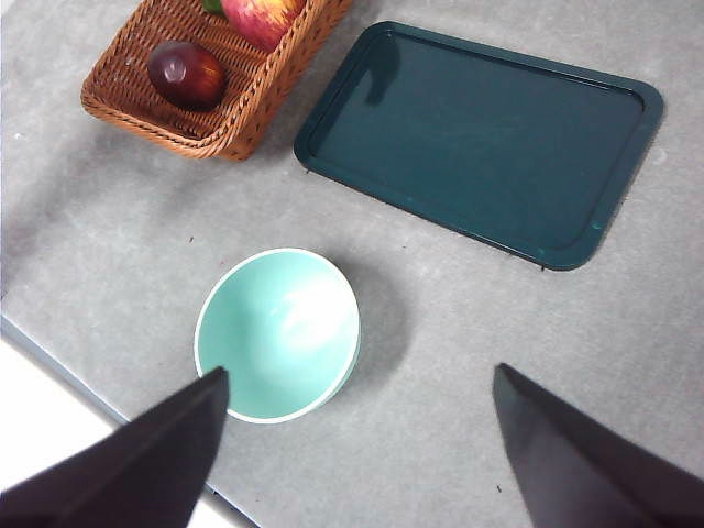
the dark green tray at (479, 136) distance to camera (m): 0.403
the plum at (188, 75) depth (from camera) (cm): 45.2
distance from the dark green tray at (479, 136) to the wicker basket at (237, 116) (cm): 19.7
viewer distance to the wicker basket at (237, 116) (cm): 40.5
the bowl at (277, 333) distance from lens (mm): 391
